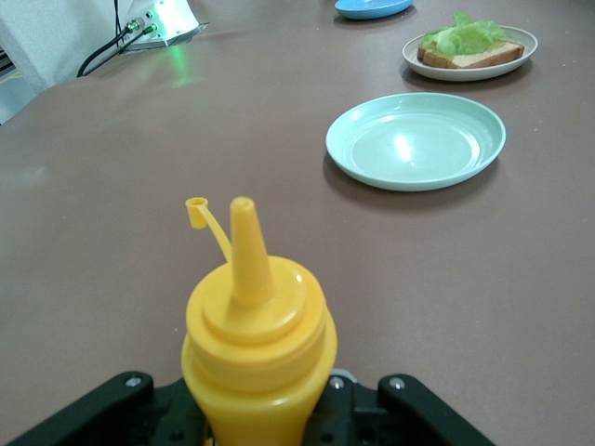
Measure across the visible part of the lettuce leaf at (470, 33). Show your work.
Actual span ≈ 11.9 cm
Edges: (425, 36), (503, 31)
Span in the image = sqrt((503 - 425)^2 + (36 - 31)^2) = 78 px
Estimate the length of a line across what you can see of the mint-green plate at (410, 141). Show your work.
Actual span ≈ 19.3 cm
Edges: (326, 142), (504, 142)
Span in the image = 504 - 326 = 178 px
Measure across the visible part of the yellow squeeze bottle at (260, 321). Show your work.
Actual span ≈ 4.1 cm
Edges: (187, 321), (333, 321)
Span in the image = 333 - 187 = 146 px
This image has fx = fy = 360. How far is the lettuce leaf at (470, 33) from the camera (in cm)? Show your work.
Distance from the camera = focal length * actual span / span in the image = 360 * 11.9 / 78 = 54.9 cm
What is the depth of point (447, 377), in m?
0.238
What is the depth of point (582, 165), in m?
0.365
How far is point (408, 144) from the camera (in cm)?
43.3
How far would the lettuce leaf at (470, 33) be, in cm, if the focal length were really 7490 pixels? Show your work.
Distance from the camera = focal length * actual span / span in the image = 7490 * 11.9 / 78 = 1142.7 cm
